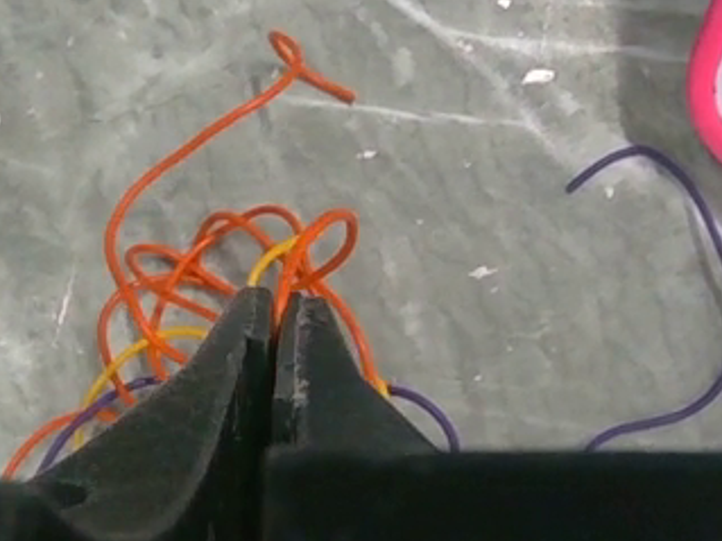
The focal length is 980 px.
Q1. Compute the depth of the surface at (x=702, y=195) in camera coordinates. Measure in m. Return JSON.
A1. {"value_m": 0.234}

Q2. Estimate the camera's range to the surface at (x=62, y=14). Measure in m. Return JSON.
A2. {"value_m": 0.232}

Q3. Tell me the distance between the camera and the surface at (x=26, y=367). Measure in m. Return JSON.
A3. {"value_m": 0.227}

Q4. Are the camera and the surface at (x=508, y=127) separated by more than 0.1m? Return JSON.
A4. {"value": true}

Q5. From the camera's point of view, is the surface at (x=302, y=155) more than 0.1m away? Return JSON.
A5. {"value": true}

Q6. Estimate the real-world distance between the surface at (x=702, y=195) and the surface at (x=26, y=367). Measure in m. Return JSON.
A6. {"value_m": 0.164}

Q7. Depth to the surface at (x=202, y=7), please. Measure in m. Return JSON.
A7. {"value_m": 0.233}

